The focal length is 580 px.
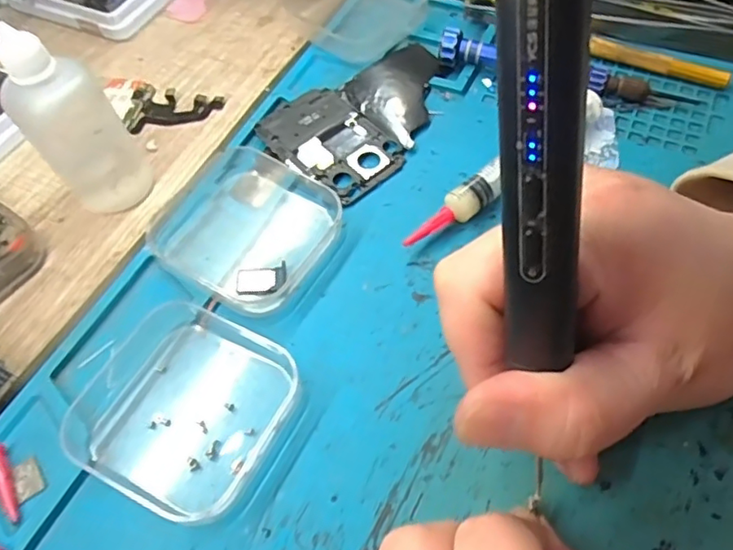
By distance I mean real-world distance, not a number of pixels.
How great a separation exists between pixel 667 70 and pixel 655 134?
4.1cm

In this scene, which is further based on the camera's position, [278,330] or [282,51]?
[282,51]

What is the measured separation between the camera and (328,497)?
0.627 feet

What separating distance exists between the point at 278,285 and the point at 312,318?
2.0 cm

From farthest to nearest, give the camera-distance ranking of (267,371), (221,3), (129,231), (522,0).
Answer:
1. (221,3)
2. (129,231)
3. (267,371)
4. (522,0)

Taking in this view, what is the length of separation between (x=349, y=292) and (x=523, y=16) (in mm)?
148

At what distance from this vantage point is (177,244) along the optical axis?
0.816 ft

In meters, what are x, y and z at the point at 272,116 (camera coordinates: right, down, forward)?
(-0.045, -0.076, 0.283)

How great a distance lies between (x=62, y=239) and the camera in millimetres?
270

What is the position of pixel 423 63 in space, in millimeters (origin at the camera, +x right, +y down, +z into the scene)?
(30, -110, 300)

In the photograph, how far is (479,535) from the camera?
0.134m

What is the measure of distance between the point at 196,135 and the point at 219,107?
0.071ft

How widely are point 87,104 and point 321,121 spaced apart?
97 millimetres

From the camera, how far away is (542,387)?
0.439ft

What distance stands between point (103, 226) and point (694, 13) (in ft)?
1.033

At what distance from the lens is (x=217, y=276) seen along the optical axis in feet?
0.772

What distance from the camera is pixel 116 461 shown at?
0.200 metres

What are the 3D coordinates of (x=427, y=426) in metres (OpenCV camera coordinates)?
(0.021, 0.052, 0.199)

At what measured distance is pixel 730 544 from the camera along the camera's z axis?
0.550 feet

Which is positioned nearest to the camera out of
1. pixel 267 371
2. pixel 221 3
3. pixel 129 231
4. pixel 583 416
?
pixel 583 416

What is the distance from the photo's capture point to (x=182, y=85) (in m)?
0.319

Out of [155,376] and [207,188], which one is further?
[207,188]

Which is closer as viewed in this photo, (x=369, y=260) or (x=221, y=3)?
(x=369, y=260)
